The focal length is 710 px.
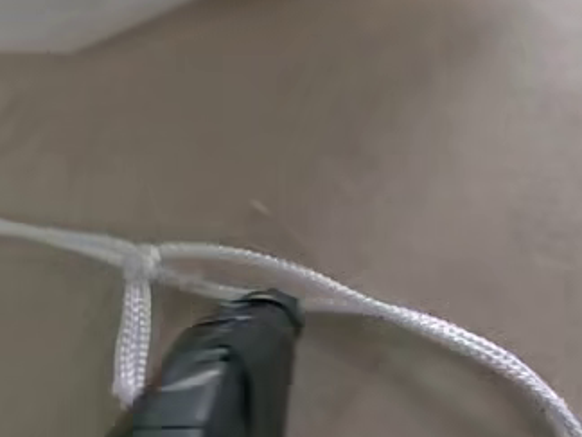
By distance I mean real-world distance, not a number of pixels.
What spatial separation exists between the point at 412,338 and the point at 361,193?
36 mm

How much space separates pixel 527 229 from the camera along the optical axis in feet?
0.483

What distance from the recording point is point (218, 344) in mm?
78

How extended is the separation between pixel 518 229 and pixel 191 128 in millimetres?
78

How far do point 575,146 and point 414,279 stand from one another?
55 millimetres

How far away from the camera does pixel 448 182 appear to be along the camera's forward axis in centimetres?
15.6

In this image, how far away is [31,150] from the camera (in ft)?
0.558

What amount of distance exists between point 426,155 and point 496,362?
0.175ft

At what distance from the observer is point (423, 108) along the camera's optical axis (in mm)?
170

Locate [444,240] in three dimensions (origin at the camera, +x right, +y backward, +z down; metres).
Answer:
(0.032, -0.146, 0.005)

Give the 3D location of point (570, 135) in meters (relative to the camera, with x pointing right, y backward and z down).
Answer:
(0.066, -0.162, -0.020)

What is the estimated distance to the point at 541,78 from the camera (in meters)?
0.174

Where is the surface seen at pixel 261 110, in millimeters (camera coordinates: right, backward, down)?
(-7, -172, -26)

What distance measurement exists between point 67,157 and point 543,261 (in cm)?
10.8

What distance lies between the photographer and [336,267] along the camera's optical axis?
0.472 ft

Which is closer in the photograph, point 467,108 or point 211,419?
point 211,419

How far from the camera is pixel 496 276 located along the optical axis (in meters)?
0.140

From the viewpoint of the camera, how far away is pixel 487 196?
153 millimetres

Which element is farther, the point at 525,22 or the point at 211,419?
the point at 525,22

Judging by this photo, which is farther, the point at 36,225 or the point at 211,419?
the point at 36,225
